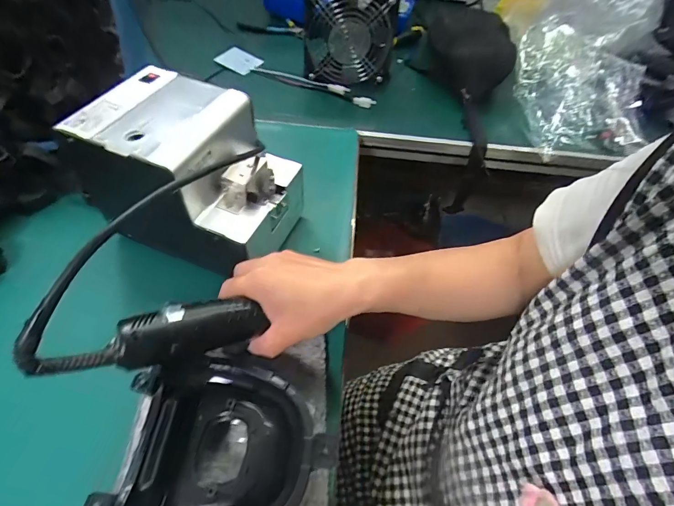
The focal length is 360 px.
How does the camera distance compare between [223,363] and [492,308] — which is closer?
[223,363]

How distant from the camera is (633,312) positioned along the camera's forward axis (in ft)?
0.680

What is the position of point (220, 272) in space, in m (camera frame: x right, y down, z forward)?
(-0.122, 0.021, 0.380)

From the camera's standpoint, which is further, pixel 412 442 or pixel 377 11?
pixel 377 11

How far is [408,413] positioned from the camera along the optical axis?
48.0cm

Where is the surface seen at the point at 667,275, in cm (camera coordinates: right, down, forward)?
(17.9, 1.2, 19.7)

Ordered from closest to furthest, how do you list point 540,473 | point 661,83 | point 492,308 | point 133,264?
point 540,473 < point 492,308 < point 133,264 < point 661,83

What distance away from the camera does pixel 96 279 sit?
41.5cm

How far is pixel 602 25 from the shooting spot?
605 millimetres

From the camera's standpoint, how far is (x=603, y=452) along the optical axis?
0.201 m

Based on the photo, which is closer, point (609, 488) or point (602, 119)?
point (609, 488)

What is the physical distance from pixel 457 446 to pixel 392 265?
17.0 cm

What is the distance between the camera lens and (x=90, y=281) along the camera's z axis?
1.359 ft

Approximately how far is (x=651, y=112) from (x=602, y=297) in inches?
23.92

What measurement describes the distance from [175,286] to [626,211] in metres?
0.420

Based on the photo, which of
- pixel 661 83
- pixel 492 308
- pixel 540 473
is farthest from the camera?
pixel 661 83

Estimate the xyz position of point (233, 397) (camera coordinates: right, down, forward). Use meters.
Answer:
(-0.085, 0.117, 0.297)

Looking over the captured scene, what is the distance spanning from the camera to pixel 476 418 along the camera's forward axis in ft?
0.989

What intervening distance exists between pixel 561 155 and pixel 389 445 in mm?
505

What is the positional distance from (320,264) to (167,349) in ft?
0.422

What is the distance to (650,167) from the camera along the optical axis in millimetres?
222

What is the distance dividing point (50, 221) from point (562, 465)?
0.547m

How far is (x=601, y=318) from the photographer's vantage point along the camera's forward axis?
221 mm
